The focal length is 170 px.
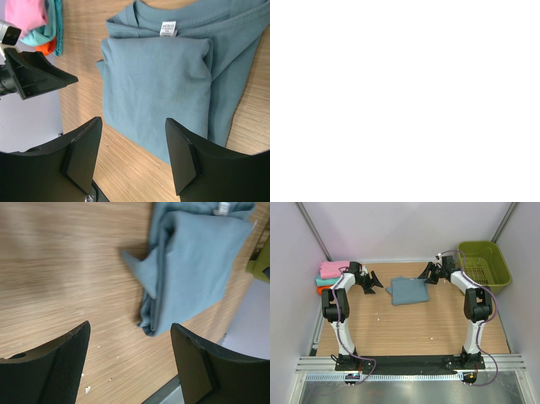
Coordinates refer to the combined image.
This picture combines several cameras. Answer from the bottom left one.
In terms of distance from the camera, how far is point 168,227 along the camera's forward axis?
192 millimetres

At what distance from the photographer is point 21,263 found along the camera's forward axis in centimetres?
13.1

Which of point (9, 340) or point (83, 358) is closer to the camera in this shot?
point (83, 358)

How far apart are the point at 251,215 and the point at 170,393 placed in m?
0.640

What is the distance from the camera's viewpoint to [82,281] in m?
0.174

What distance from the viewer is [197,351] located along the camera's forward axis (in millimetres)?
88

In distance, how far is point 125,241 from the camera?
0.186 meters

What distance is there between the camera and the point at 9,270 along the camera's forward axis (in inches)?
5.04

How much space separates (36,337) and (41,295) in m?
0.048

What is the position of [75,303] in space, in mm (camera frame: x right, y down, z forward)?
(-66, 0, 181)

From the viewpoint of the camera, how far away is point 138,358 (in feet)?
1.128

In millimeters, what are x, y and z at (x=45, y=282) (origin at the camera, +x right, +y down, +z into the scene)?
(-82, -20, 150)

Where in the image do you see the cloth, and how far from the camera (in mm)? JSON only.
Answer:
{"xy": [194, 260], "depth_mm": 231}

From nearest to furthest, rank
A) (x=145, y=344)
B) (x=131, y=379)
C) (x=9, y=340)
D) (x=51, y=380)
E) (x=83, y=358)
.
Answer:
(x=51, y=380)
(x=83, y=358)
(x=9, y=340)
(x=145, y=344)
(x=131, y=379)

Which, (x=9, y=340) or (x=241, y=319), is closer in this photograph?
(x=9, y=340)

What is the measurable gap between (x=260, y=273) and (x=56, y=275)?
596 mm

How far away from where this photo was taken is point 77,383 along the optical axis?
11.2 centimetres

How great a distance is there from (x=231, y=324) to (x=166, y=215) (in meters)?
0.832
